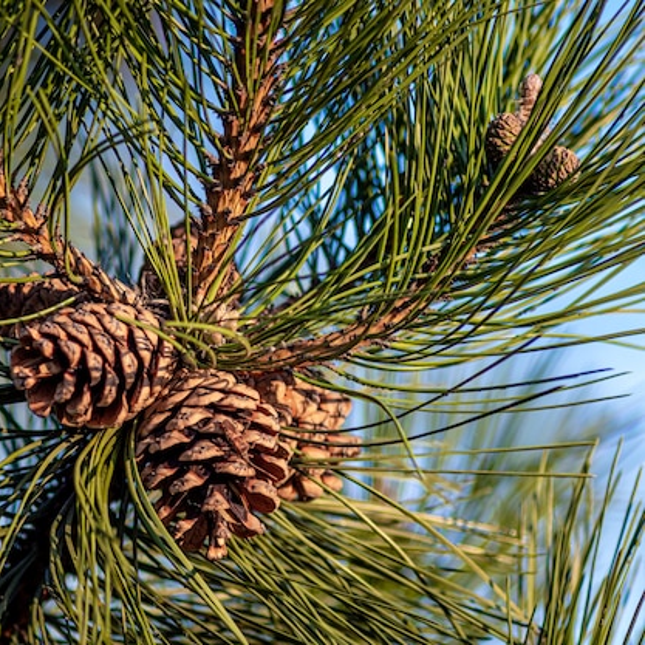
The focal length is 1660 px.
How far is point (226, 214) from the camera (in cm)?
55.6
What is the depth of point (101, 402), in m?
0.543
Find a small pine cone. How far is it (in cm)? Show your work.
Position in the image: (212, 460)
Opposite edges: (204, 370), (218, 559)
Size in pixels = √((218 − 204)² + (559 − 370)²) = 190 px
Real size ≈ 6.2 cm
Depth = focal length × real size / size in pixels = 1660 × 6.2 / 190 = 54.2 cm
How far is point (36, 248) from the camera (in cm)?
55.0
